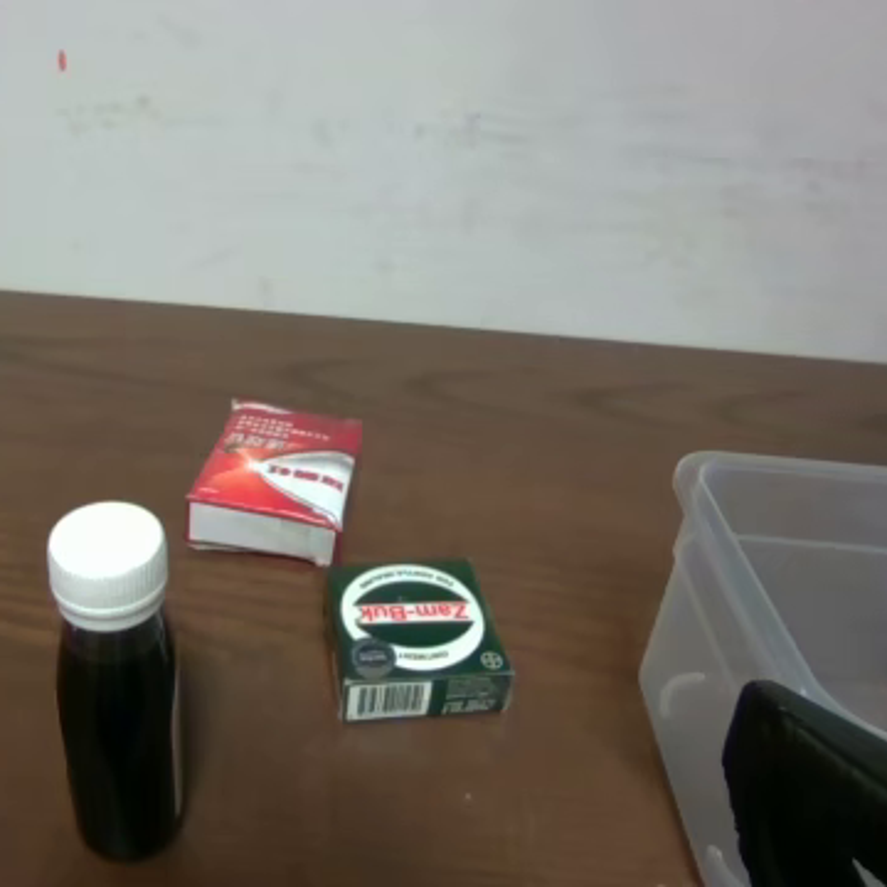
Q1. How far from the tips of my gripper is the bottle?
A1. It's 0.129 meters.

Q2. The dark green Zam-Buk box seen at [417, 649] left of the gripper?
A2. No.

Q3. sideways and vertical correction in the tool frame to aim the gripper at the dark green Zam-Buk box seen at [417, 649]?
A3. Move the gripper 0.033 meters to the right and 0.125 meters down.

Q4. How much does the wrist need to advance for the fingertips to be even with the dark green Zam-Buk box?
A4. The dark green Zam-Buk box is 0.162 meters ahead.

